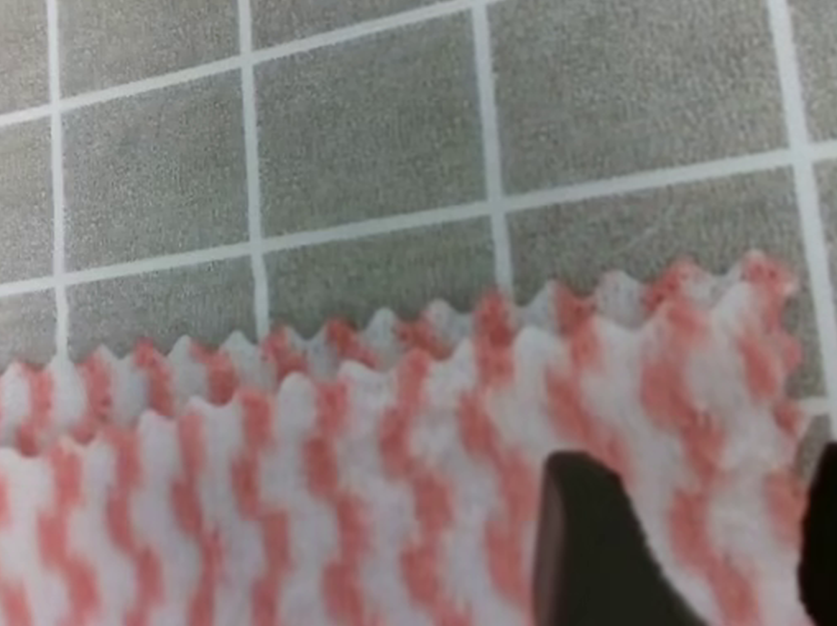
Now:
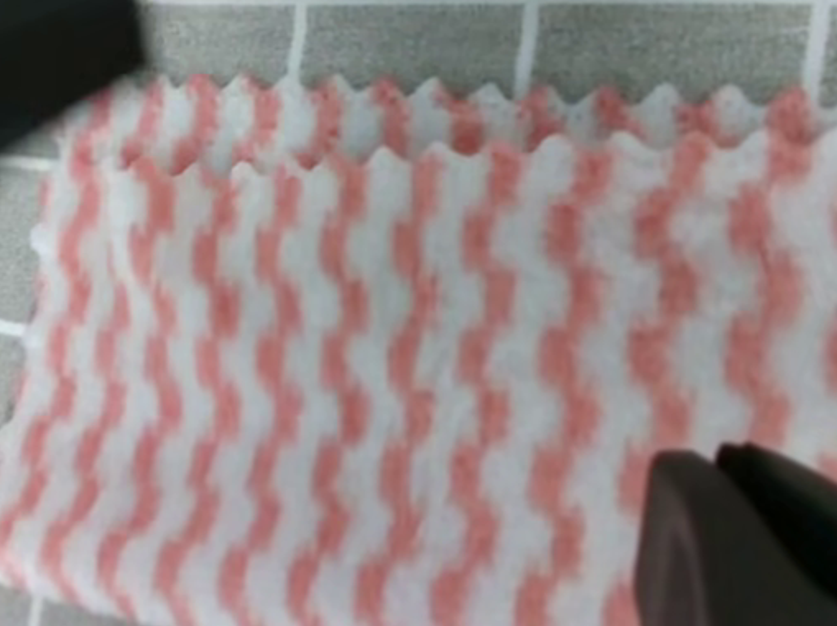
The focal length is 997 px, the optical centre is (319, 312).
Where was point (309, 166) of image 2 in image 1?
[86, 441]
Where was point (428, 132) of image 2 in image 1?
[189, 387]
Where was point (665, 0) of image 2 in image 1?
[366, 232]
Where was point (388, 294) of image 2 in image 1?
[177, 556]
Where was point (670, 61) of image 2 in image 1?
[383, 286]
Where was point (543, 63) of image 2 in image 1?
[277, 305]
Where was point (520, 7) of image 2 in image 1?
[247, 257]
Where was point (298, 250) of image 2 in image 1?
[87, 526]
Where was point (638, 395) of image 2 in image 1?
[420, 618]
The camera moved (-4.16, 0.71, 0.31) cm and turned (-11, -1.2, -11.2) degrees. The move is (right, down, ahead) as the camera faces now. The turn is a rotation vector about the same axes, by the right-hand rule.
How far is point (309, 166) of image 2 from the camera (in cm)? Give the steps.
Match in image 1: (86, 441)
Lens distortion: small
Without the rotation = (86, 441) rotated by (11, 1.2, 11.2) degrees = (106, 204)
Disparity in x = 106 - 309 = -203 px
Pixels from centre = 106 - 319 = -213 px
Depth = (focal length * move right - pixels from centre * move ahead) / disparity = (997 * (-4.16) - (-213) * 0.31) / (-203) = (-4147.52 - (-66.03)) / (-203) = -4081.49 / (-203) = 20.1 cm
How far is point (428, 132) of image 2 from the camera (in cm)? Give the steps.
Match in image 1: (189, 387)
Lens distortion: small
Without the rotation = (189, 387) rotated by (11, 1.2, 11.2) degrees = (216, 171)
Disparity in x = 216 - 428 = -212 px
Pixels from centre = 216 - 319 = -103 px
Depth = (focal length * move right - pixels from centre * move ahead) / disparity = (997 * (-4.16) - (-103) * 0.31) / (-212) = (-4147.52 - (-31.93)) / (-212) = -4115.59 / (-212) = 19.4 cm
